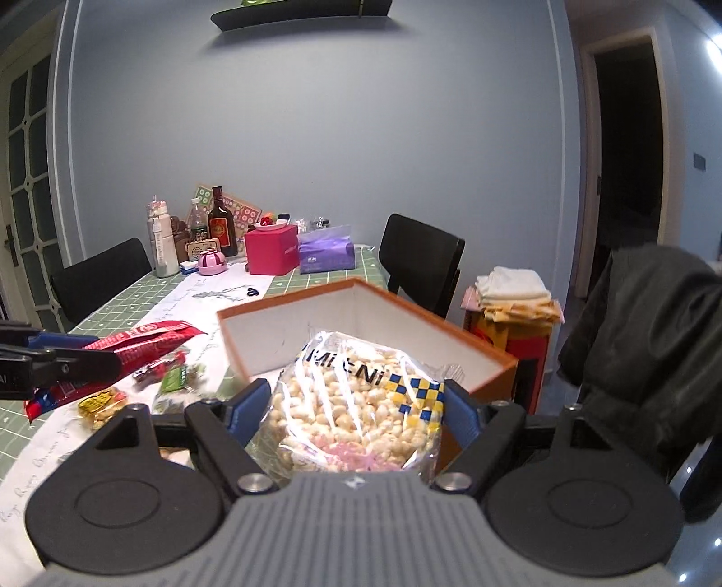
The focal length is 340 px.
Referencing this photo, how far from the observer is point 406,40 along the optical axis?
917 mm

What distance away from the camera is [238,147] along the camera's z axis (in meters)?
1.045

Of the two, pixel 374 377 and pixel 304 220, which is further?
pixel 304 220

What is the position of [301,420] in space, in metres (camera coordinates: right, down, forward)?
(-0.021, 0.043, 0.120)

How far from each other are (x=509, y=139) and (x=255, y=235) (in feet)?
3.191

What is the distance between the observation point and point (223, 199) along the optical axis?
43.61 inches

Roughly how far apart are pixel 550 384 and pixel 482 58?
152.5cm

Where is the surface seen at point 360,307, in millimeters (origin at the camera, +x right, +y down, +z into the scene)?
(5, 4, 520)

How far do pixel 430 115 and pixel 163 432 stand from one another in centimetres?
122.1

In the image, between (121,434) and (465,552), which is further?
(121,434)

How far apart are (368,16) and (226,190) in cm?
82.7

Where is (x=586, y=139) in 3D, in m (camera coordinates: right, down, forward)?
(1.861, -1.338, 2.021)

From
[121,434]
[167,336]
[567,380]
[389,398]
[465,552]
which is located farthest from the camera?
[567,380]

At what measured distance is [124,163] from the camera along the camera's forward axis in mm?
1016

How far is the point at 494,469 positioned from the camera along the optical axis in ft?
0.203

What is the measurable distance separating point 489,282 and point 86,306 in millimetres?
1267

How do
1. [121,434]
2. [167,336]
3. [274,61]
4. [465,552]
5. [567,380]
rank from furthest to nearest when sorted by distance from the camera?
[274,61], [567,380], [167,336], [121,434], [465,552]

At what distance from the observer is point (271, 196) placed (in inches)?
44.23

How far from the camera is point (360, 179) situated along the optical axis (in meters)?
1.117

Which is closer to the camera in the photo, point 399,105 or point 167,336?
point 167,336

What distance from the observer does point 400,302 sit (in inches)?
16.70

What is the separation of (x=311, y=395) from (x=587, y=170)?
2.968 metres

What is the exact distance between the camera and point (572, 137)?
1.046 m
